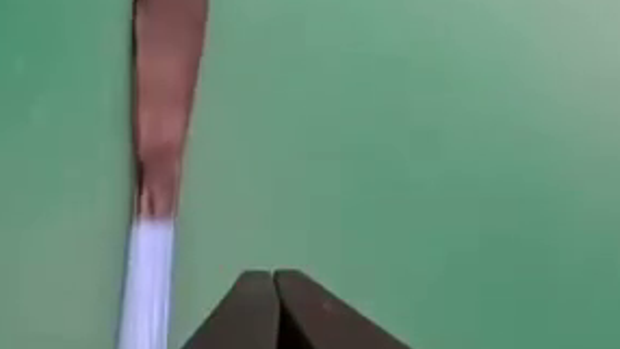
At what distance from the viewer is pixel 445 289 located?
171 mm

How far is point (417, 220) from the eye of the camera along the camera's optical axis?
177mm

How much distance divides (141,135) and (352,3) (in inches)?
3.02

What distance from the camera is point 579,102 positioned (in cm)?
21.1

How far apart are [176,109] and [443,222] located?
71mm

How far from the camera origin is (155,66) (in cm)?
17.5

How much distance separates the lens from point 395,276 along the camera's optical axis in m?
0.17

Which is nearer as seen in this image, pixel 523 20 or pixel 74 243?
pixel 74 243

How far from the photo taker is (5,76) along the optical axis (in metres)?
0.16

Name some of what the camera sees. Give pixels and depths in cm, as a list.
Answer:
- knife [165, 18]: 18.2 cm

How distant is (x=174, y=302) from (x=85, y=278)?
2.0 cm

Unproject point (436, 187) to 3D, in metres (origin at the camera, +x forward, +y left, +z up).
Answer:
(0.183, -0.031, -0.003)

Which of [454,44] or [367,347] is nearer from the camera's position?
[367,347]

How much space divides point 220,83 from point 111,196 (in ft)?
0.14

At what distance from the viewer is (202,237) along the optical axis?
0.16 metres

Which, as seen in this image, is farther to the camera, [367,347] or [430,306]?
[430,306]

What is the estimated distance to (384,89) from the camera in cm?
19.3

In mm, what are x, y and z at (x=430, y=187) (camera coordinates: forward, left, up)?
(183, -29, -3)
